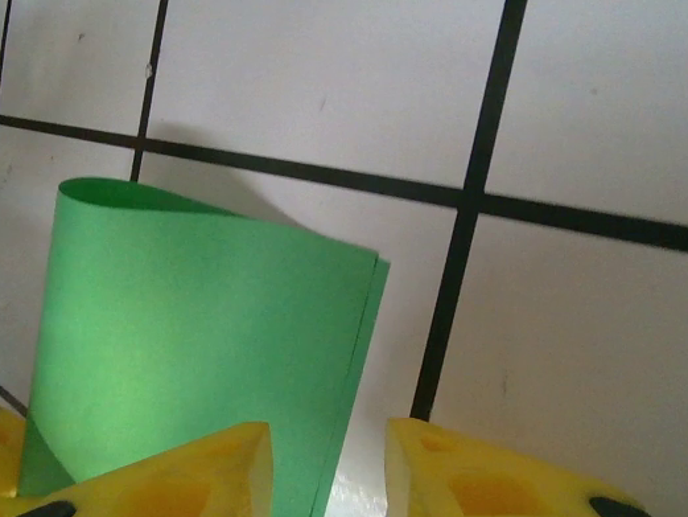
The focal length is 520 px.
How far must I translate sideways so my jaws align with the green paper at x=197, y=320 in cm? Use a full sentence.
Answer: The side offset from the fingertips to the green paper works out to 3.0 centimetres left.
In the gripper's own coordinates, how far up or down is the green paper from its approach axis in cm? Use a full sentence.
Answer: In the gripper's frame, the green paper sits relative to its pointing line, up or down, at 0.3 centimetres up.
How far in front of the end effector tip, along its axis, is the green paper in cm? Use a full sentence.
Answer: The axial distance from the jaws to the green paper is 3.6 centimetres.
